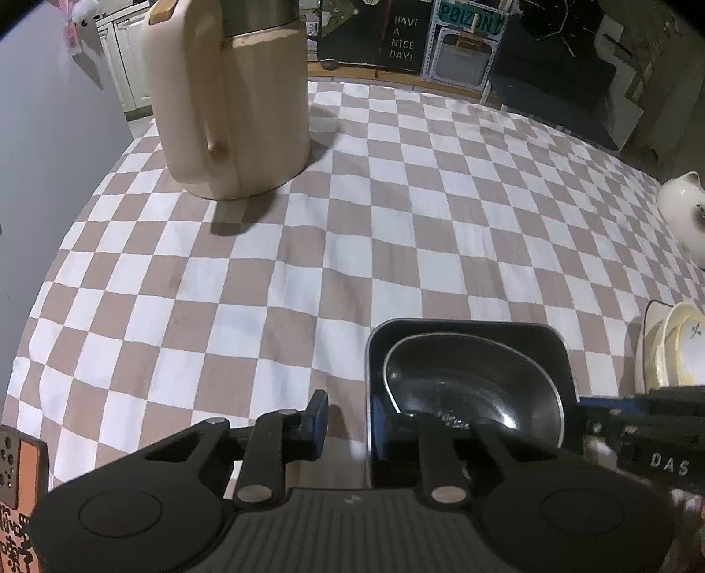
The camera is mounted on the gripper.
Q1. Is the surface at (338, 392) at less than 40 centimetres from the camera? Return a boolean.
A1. True

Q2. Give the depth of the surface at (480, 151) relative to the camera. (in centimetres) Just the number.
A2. 34.7

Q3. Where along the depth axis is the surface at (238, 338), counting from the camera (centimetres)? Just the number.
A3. 21.7

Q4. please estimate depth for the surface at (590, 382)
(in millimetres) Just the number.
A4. 220

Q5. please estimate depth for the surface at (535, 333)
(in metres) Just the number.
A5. 0.188

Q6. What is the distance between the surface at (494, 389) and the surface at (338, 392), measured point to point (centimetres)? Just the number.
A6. 9.8

